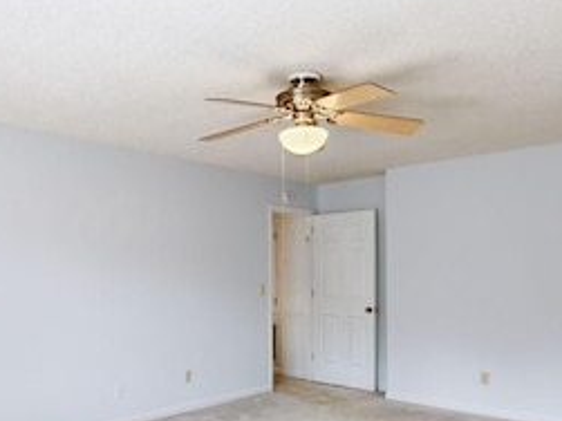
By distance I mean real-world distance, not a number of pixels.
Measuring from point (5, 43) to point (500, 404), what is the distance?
4884 millimetres

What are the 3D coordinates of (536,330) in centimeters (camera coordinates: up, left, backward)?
(-105, -211, -520)

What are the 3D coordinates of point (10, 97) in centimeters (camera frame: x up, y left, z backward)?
(68, 165, -332)

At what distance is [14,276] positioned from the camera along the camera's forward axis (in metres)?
3.89

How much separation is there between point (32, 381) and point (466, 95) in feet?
11.5

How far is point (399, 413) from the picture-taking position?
532cm

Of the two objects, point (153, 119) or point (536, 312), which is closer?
point (153, 119)

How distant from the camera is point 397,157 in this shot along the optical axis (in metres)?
5.56

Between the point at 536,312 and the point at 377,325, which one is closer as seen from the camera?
the point at 536,312

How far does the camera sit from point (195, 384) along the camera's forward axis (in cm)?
521

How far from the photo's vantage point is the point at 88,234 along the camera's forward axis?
4430mm

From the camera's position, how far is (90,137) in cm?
438

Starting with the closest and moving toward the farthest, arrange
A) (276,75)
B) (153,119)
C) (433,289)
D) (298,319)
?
(276,75)
(153,119)
(433,289)
(298,319)

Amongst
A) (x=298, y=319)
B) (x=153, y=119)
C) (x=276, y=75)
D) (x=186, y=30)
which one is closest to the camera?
(x=186, y=30)

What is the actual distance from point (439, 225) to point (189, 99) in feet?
10.3

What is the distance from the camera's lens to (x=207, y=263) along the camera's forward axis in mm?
5476

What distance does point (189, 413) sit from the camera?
5006 millimetres

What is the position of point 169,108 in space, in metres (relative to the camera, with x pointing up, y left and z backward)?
(0.65, 0.75, -3.71)

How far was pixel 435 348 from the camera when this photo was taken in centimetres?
569

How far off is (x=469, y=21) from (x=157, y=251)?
321 cm

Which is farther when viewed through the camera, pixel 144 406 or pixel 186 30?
pixel 144 406

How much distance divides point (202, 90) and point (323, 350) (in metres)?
4.11

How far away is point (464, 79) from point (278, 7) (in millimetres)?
1416
